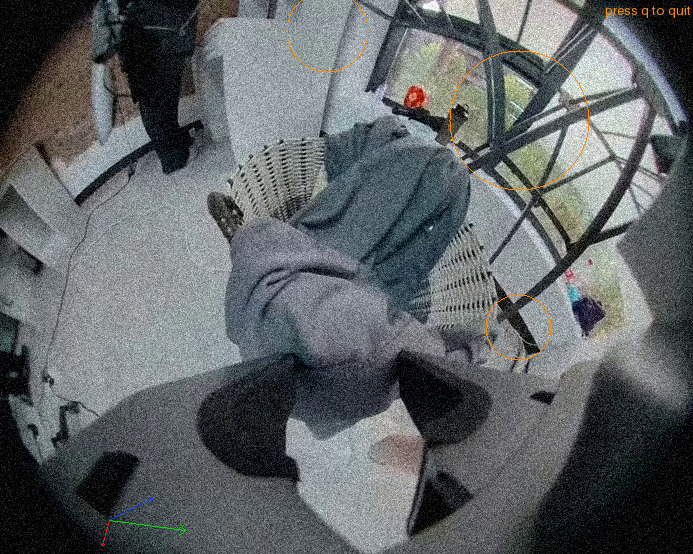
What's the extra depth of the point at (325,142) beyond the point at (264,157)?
approximately 4.7 cm
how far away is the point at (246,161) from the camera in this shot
approximately 20.3 cm
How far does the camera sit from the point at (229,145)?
approximately 79.8 cm
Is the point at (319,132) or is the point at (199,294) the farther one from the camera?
the point at (319,132)
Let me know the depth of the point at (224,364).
approximately 37.0 cm
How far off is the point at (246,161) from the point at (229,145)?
approximately 114.0 cm
